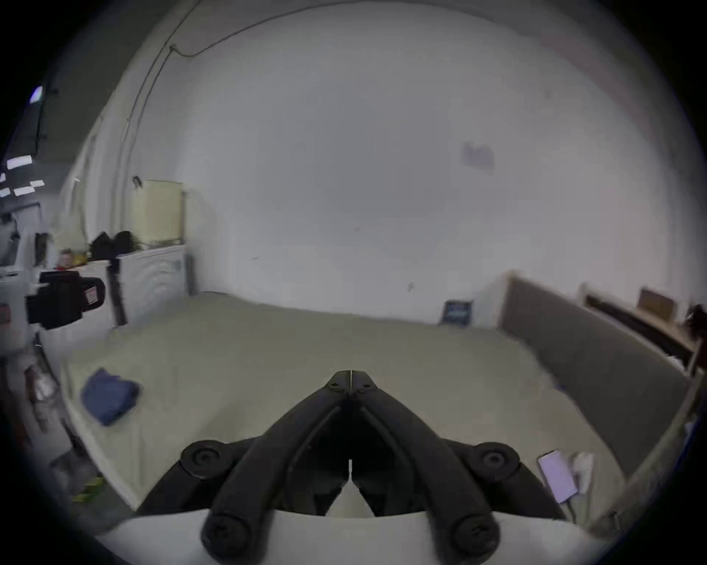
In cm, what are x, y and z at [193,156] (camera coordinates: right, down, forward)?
(-129.3, -102.6, 115.8)

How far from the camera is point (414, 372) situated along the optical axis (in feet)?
2.27

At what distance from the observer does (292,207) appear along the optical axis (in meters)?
1.15

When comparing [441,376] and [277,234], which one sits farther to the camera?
[277,234]

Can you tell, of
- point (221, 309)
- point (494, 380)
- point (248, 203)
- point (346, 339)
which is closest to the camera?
point (494, 380)

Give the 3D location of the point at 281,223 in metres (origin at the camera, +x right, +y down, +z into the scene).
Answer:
(-0.430, -0.360, 1.176)

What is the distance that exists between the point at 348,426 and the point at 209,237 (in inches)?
64.70

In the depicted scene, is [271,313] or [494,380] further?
[271,313]

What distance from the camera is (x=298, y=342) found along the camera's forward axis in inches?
33.33

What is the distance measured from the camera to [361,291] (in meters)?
1.19

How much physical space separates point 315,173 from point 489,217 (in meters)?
1.04

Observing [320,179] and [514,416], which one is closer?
[514,416]

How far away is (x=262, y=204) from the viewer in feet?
3.84

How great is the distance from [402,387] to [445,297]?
2.250 ft

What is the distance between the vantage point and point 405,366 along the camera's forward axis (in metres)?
0.73

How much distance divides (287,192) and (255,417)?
1142 millimetres

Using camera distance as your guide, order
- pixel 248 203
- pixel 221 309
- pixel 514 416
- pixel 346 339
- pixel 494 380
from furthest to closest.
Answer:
1. pixel 248 203
2. pixel 221 309
3. pixel 346 339
4. pixel 494 380
5. pixel 514 416

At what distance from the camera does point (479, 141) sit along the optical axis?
0.90 meters

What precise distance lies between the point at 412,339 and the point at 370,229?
2.018 feet

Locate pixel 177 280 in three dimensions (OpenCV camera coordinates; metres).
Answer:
(-1.280, -0.016, 1.173)

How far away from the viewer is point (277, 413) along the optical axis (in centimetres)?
45.0

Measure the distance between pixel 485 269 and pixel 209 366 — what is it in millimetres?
1391

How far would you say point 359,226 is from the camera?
1.12 metres
